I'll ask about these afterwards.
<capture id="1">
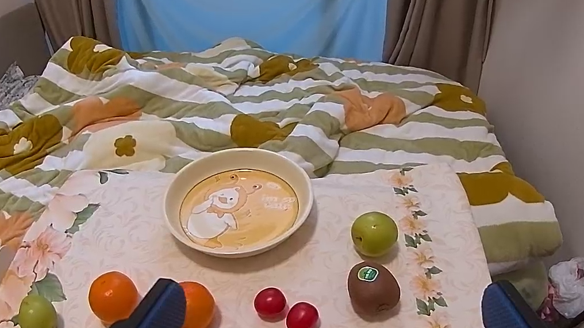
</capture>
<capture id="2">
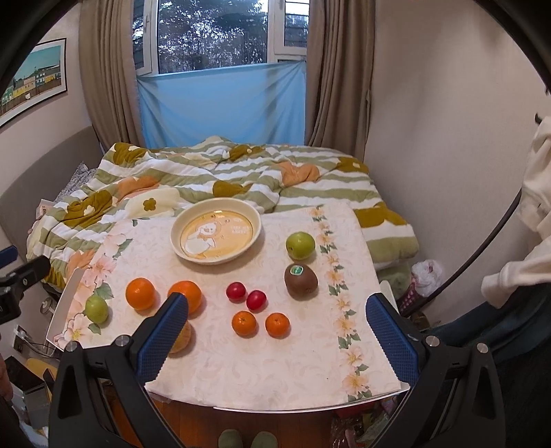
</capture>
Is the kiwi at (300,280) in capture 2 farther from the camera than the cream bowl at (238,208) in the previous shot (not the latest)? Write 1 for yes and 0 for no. 0
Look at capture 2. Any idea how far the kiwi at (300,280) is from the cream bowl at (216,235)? 8.6 inches
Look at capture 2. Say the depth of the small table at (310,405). 8.5 inches
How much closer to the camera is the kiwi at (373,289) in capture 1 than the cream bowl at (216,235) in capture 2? 4.0 inches
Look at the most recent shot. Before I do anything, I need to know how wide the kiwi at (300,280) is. 2.0 inches
